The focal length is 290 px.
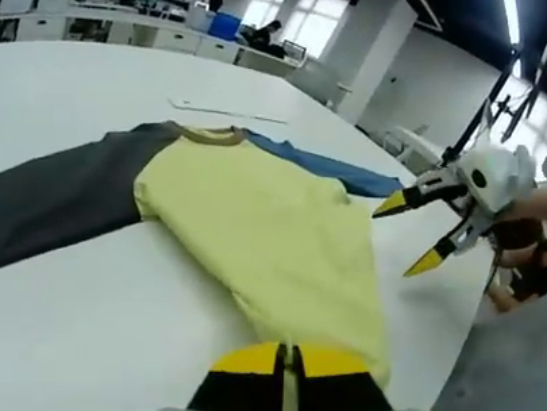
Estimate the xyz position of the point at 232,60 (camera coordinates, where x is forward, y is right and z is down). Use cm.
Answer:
(239.4, -38.4, -135.5)

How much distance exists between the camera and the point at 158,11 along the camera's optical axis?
467.4 centimetres

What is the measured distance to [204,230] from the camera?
0.246 metres

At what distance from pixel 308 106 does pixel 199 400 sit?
3.266 ft

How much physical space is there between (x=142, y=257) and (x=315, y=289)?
0.495 feet

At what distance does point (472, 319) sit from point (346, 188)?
30.5 cm

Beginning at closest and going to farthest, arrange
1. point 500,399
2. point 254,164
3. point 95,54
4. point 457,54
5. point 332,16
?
point 500,399 → point 254,164 → point 95,54 → point 457,54 → point 332,16

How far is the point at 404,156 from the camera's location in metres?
2.408

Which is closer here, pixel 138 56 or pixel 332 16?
pixel 138 56

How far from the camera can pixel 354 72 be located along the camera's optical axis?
12.593 ft

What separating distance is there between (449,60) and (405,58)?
0.804 m

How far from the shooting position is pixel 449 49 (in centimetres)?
367.7

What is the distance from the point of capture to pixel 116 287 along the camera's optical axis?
177 mm

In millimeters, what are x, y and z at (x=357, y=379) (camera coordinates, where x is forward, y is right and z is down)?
(79, 28, 58)

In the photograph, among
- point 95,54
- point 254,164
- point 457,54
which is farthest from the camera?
point 457,54

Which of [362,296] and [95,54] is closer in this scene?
[362,296]

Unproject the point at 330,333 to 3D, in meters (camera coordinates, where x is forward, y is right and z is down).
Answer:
(0.208, 0.045, 0.102)

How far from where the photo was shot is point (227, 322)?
19.4cm

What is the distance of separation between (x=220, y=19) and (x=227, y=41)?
239mm

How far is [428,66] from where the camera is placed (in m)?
3.977

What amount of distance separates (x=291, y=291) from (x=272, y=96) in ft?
2.426

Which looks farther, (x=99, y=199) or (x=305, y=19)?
(x=305, y=19)

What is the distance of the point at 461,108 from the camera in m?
3.727
